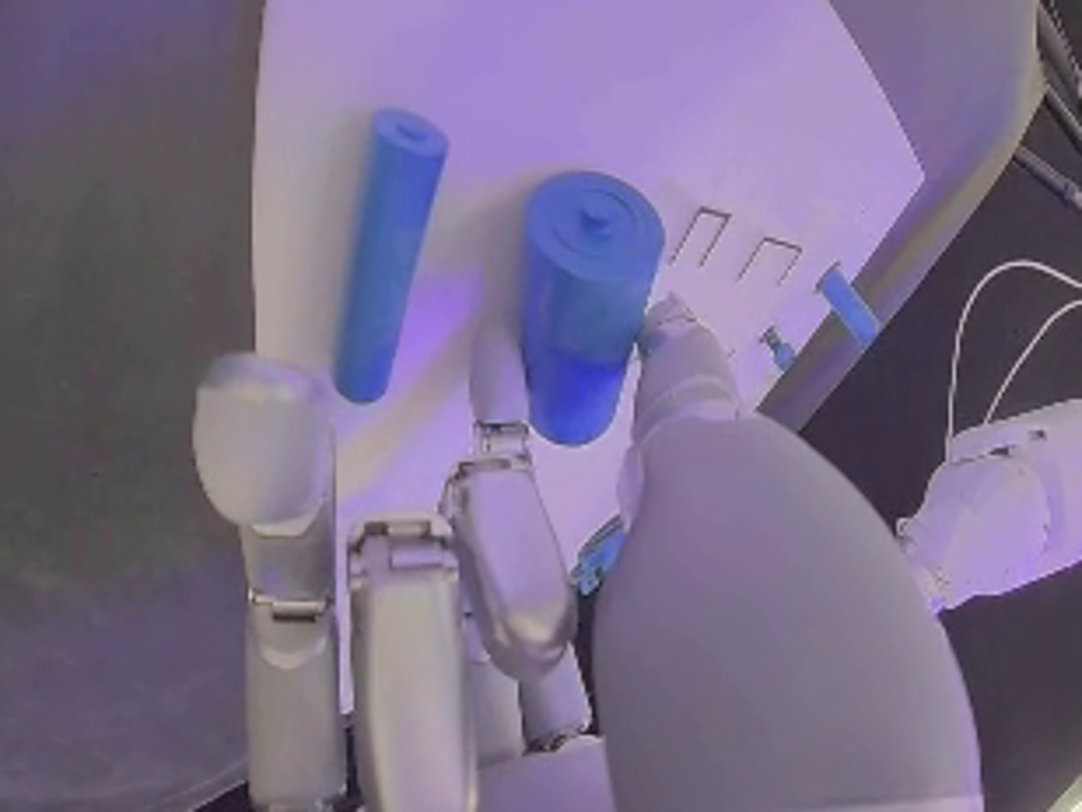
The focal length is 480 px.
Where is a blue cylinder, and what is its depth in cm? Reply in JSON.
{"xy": [404, 155], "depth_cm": 6.8}
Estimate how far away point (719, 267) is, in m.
0.157
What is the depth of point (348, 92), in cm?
6.5
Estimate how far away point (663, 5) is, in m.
0.088
